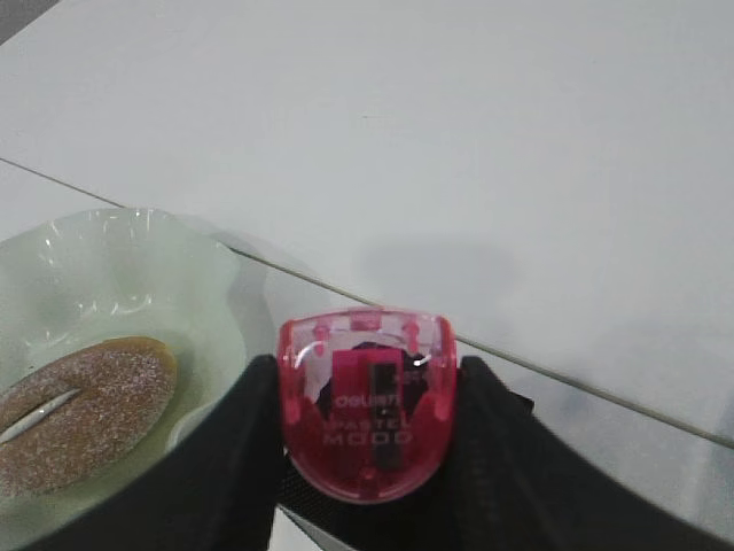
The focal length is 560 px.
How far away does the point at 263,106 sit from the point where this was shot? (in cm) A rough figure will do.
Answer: Roughly 52 cm.
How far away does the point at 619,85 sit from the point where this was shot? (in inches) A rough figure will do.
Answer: Roughly 18 in.
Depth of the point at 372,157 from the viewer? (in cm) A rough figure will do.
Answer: Roughly 45 cm.
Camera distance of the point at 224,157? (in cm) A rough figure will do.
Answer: Roughly 48 cm.
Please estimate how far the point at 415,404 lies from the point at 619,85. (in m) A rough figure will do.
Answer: Roughly 0.43 m.
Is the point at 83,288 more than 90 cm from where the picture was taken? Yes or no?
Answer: No.
